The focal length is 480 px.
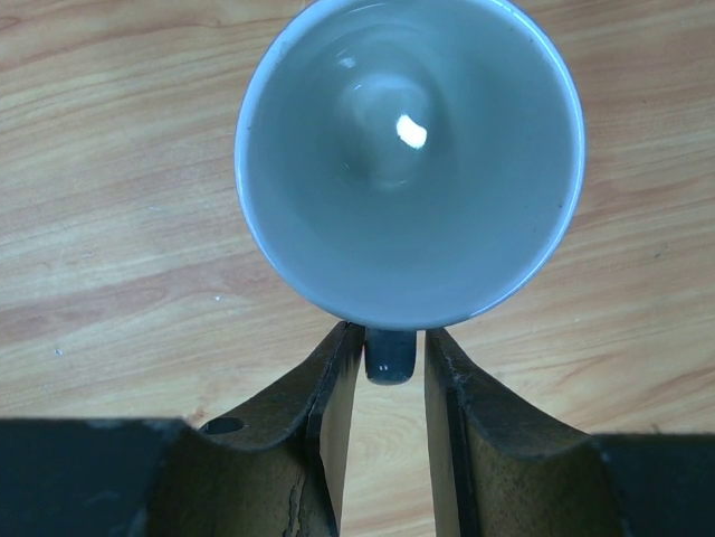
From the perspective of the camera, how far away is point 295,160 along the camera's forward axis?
0.11 metres

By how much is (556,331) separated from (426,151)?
12.4 cm

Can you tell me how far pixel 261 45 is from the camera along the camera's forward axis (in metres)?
0.17

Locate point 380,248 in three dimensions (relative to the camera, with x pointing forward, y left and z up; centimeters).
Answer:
(11.3, -0.5, 0.5)

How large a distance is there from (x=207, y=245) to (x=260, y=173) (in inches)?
4.01

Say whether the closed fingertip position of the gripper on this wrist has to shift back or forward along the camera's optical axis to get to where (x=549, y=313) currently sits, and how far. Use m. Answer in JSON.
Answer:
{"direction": "forward", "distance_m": 0.052}

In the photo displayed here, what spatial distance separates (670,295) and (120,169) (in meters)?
0.23

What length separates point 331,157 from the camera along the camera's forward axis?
0.12 m

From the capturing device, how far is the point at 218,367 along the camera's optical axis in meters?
0.21

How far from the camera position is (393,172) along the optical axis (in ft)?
0.39

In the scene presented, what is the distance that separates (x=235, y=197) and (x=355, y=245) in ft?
0.28

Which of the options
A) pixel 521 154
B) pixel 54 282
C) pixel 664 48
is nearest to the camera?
pixel 521 154

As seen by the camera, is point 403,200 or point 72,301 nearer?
point 403,200

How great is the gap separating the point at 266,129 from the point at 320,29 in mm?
20

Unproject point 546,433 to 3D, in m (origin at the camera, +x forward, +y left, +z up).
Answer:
(0.065, -0.026, -0.023)

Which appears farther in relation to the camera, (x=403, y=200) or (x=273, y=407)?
(x=403, y=200)

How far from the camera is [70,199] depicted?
18.2 cm

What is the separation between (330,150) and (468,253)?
1.59 inches

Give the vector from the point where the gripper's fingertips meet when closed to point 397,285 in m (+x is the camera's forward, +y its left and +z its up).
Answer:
(-0.043, 0.001, 0.015)

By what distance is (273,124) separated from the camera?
95 mm

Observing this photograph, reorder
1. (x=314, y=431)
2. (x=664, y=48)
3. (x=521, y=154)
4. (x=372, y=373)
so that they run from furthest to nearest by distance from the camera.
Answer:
(x=664, y=48) > (x=372, y=373) > (x=521, y=154) > (x=314, y=431)

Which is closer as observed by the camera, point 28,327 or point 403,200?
point 403,200

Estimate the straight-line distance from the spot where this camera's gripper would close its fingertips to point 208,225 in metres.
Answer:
0.08

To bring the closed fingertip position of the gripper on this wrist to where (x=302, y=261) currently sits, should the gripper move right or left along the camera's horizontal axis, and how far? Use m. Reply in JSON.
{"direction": "left", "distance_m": 0.021}

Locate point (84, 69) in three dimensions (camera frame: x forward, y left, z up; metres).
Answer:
(0.167, 0.091, 0.066)

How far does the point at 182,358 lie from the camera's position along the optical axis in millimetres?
204

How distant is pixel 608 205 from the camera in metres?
0.18
